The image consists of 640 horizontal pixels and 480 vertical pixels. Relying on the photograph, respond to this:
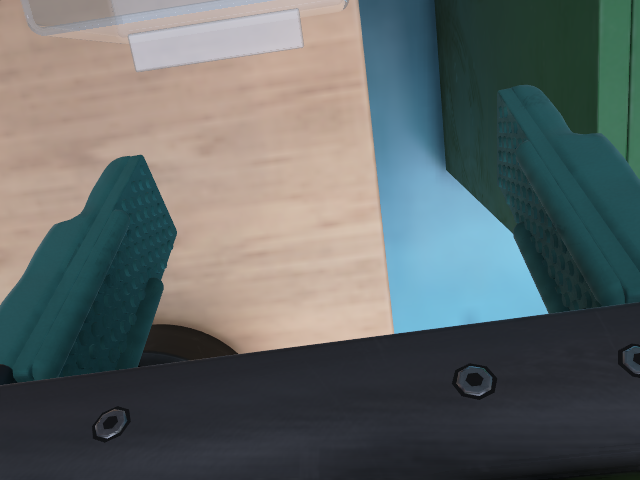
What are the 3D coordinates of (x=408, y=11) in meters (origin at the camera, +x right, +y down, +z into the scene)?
(0.154, -0.396, 0.942)

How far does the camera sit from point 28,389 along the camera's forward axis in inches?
2.87

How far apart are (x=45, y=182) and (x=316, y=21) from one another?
237 millimetres

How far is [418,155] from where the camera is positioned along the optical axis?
3.339 feet

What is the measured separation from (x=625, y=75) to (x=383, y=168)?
0.655 meters

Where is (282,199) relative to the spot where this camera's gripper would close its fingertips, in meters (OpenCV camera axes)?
(-0.029, -0.010, 0.261)

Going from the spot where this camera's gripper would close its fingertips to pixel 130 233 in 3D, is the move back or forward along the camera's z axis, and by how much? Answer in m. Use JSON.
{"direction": "back", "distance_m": 0.019}

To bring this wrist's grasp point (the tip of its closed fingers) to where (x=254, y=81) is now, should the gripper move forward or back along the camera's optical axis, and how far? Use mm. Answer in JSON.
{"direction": "forward", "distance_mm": 236}

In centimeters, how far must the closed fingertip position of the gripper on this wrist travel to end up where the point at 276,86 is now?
25.5

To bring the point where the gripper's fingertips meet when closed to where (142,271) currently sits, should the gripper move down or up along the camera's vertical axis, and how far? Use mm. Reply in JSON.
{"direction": "down", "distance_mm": 28}

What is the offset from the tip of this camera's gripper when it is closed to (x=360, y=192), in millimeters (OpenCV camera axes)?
(30, -15, 258)

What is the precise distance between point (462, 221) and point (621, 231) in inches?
39.12

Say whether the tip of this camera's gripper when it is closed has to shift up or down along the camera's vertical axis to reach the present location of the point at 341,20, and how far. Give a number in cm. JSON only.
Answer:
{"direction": "up", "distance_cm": 13.1}

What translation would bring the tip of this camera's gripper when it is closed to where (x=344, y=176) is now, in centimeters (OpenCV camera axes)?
(1.8, -2.7, 25.5)

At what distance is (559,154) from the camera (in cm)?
10.9

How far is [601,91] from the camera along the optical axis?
383 millimetres

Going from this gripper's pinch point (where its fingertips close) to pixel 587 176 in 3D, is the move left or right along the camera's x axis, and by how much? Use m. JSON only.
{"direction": "right", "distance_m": 0.049}

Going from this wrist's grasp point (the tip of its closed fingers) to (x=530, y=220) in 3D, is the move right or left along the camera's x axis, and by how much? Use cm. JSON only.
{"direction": "right", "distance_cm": 4.8}

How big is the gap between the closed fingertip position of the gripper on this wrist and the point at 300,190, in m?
0.260

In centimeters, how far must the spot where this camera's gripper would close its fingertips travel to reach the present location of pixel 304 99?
25.2
